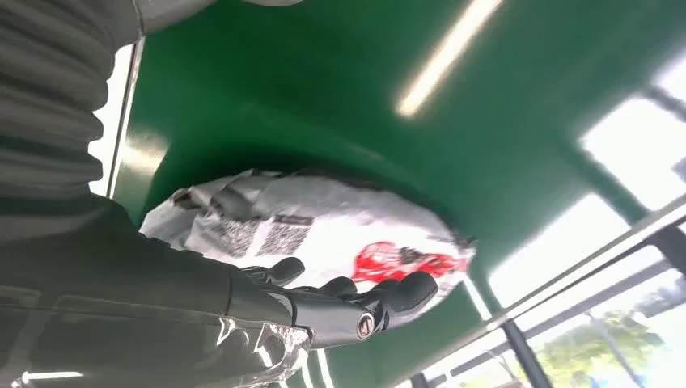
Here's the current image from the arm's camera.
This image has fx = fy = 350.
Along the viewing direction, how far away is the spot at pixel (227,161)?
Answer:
around 0.25 metres
